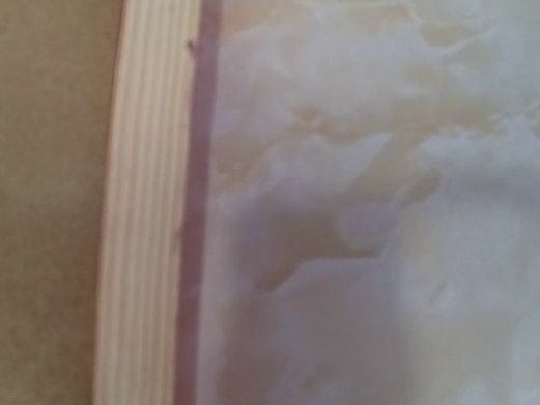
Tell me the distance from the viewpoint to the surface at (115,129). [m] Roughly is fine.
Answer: 0.09 m
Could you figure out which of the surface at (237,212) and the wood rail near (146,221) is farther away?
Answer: The surface at (237,212)
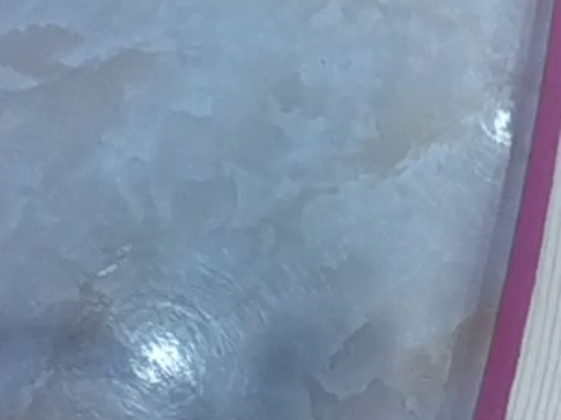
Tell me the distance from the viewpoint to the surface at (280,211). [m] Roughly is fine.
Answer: 0.16 m
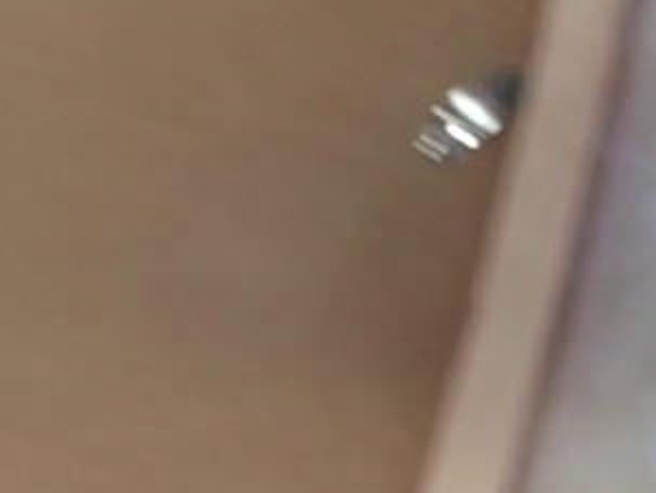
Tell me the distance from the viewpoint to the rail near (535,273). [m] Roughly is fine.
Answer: 0.22 m
